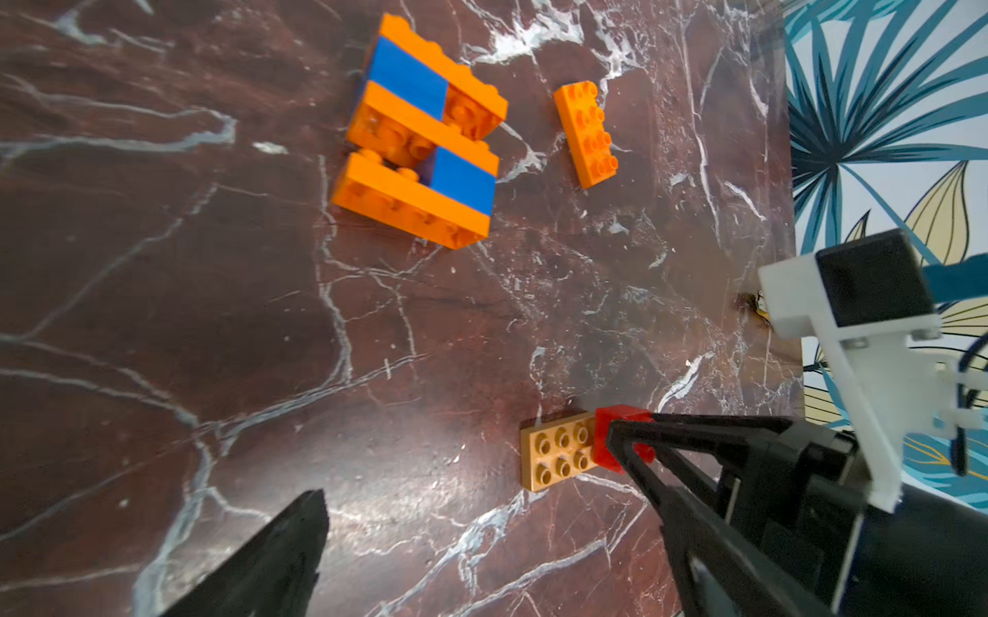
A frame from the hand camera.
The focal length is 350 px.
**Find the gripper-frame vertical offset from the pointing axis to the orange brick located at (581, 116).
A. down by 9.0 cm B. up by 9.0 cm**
B

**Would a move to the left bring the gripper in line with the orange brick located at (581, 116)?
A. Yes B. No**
B

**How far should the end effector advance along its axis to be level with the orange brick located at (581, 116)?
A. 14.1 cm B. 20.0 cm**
B

